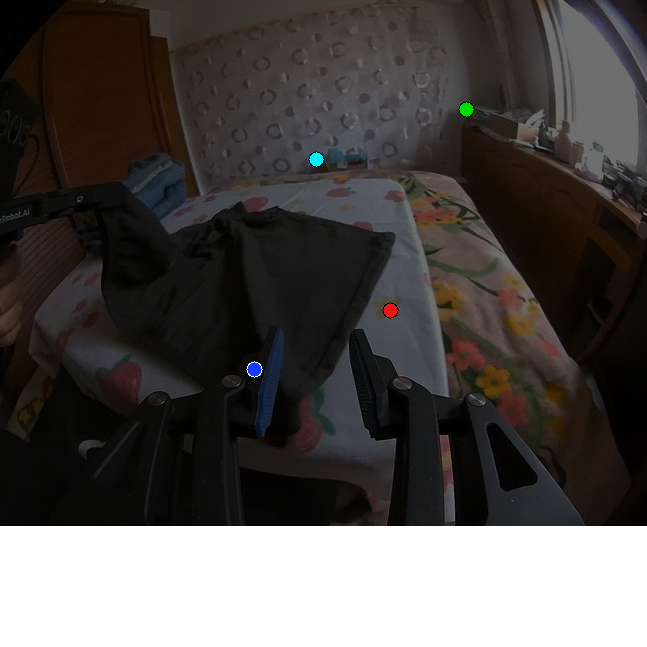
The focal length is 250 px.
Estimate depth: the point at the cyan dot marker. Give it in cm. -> In camera coordinates, the point at the cyan dot marker has a depth of 206.2 centimeters.
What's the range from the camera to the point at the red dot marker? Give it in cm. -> The point at the red dot marker is at a depth of 20.3 centimeters.
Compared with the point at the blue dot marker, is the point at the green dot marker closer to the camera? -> no
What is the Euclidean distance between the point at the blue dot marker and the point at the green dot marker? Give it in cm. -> The point at the green dot marker lies at a distance from the point at the blue dot marker of about 228.9 centimeters.
